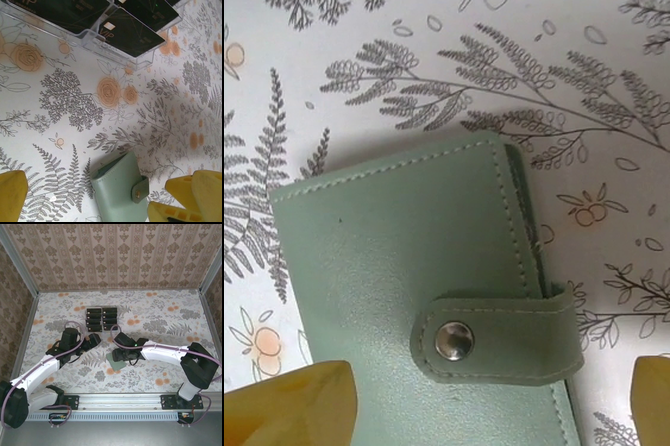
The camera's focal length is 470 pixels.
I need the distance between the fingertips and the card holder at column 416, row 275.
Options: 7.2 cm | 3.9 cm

3.9 cm

